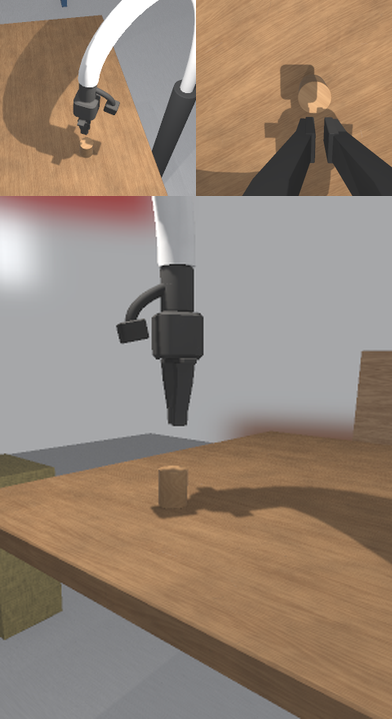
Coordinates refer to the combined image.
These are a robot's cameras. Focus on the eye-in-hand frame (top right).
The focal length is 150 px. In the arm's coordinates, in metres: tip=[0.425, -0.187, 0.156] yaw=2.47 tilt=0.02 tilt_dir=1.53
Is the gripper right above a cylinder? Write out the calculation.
Cylinder: pixel (314, 94)
Where the gripper would land: (313, 101)
Error right in the picture ≈ 0.001 m
Error up in the picture ≈ 0.008 m
Picture right, in the arm's axes = (cos(yaw), sin(yaw)) = (cos(2.47), sin(2.47)) = (-0.783, 0.622)
Picture up, in the arm's axes = (-sin(yaw), cos(yaw)) = (-0.622, -0.783)
Move = error right * picture right + error up * picture up = 0.001 * (-0.783, 0.622) + 0.008 * (-0.622, -0.783) = (-0.006, -0.006) m
Target = tip + move = (0.425, -0.187) + (-0.006, -0.006) = (0.419, -0.193) m
Length of the move = sqrt((-0.006)^2 + (-0.006)^2) = 0.008 m
Lined up (within 0.02 m)? 0.008 < 0.02, so yes
